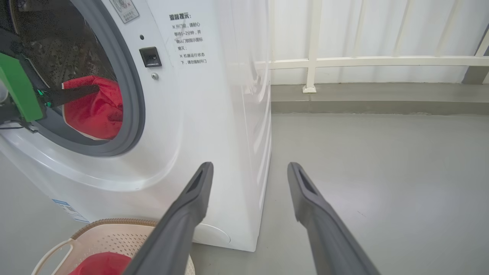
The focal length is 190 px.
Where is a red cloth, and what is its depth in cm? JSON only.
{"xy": [95, 110], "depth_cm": 33.3}
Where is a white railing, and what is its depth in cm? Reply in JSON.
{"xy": [344, 61], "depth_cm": 97.1}
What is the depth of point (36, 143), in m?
0.39
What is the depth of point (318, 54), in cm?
101.8
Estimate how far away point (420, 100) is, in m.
0.88
